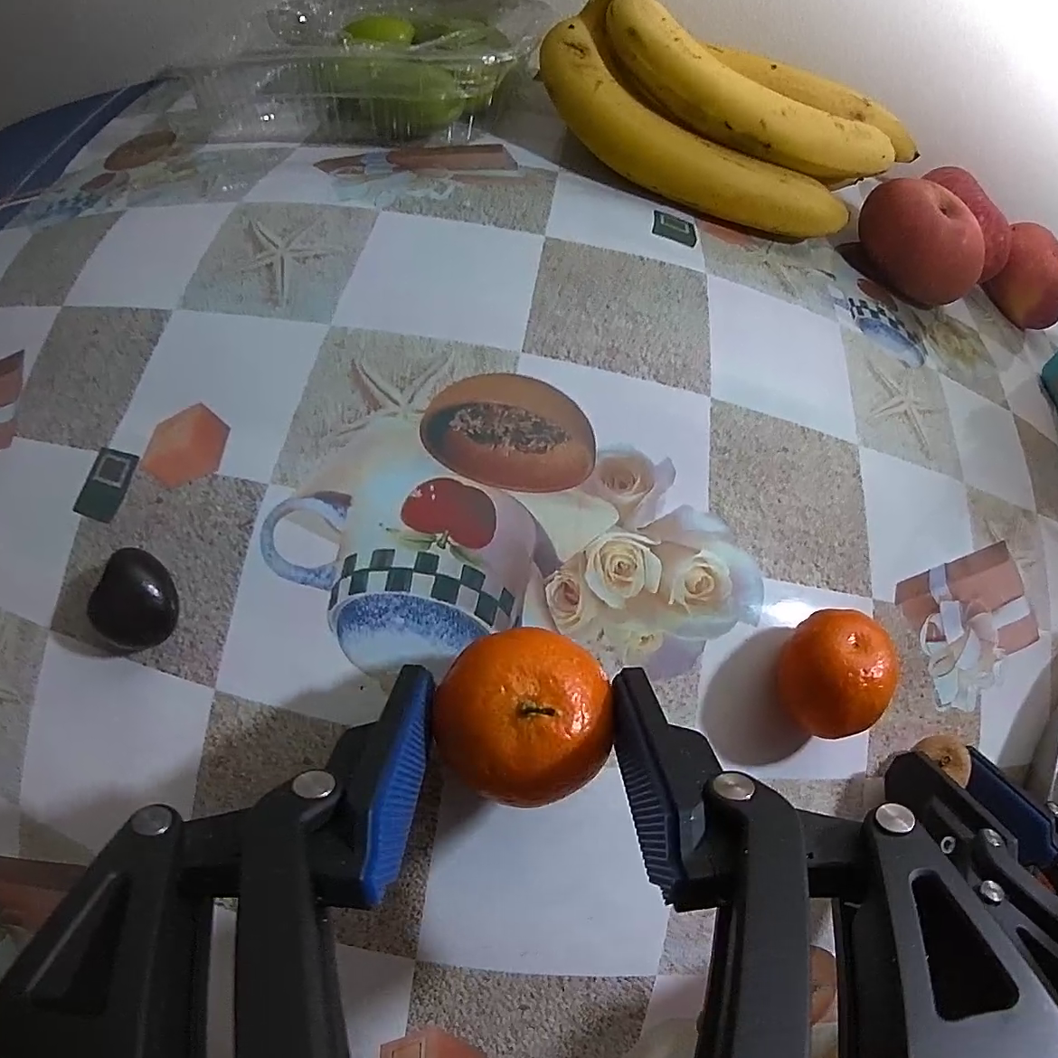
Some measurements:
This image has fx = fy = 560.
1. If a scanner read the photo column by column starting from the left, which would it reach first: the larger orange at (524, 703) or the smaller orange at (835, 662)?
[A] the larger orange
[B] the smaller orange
A
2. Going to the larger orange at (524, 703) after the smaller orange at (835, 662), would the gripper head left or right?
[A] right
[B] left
B
